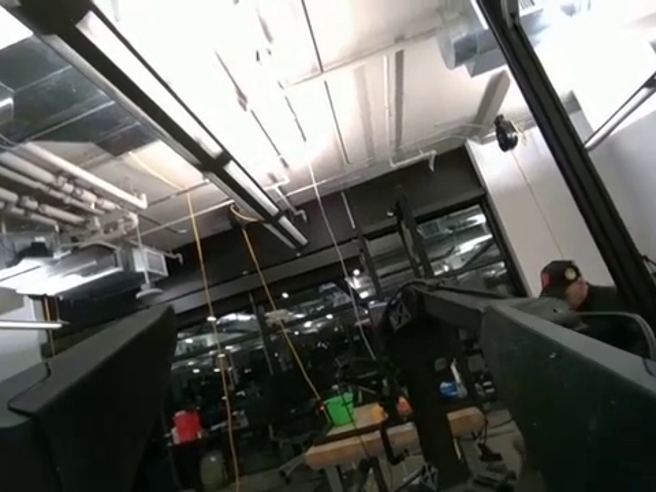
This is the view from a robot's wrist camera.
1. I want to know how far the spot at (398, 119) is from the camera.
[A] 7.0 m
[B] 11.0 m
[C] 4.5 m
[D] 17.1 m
[C]
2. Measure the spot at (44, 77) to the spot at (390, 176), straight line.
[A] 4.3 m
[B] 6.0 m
[A]
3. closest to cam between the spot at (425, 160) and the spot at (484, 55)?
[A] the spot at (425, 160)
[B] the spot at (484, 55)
[B]
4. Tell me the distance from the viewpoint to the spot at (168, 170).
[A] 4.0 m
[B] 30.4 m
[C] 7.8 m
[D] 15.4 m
[A]
